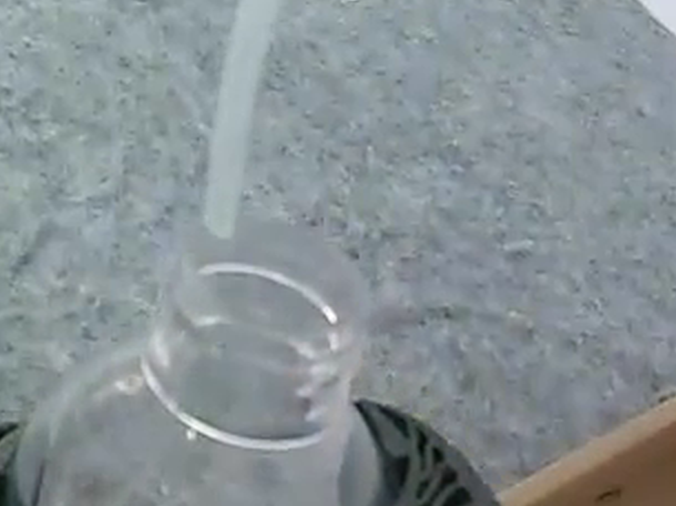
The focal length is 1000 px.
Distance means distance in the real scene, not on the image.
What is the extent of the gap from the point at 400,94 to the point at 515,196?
0.184 ft

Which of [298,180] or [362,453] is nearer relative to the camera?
[362,453]

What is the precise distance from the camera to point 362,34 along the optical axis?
384 mm

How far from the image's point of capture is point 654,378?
1.060ft

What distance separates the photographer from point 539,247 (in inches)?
13.50

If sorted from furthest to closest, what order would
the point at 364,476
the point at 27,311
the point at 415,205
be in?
1. the point at 415,205
2. the point at 27,311
3. the point at 364,476

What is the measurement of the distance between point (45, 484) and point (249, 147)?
0.698ft

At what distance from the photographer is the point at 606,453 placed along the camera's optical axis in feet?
0.73

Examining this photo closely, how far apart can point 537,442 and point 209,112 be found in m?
0.14

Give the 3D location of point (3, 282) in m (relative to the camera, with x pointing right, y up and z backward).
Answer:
(-0.086, -0.008, -0.251)

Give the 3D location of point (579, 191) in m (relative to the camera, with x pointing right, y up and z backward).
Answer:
(0.087, 0.022, -0.372)

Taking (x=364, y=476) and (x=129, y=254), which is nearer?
(x=364, y=476)

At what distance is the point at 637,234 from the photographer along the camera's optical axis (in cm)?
36.8

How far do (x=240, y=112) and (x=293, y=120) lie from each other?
0.03m

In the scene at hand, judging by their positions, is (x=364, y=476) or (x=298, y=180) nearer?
(x=364, y=476)

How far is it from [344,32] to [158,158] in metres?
0.11

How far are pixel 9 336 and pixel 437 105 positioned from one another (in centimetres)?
19.2

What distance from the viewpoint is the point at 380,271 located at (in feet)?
1.00

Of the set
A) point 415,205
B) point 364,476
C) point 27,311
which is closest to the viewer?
point 364,476

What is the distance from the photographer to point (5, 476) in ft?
0.37

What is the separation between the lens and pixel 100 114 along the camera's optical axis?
30.3 cm

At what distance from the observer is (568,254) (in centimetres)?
34.6

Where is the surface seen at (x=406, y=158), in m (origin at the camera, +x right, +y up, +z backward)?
(0.023, 0.032, -0.346)
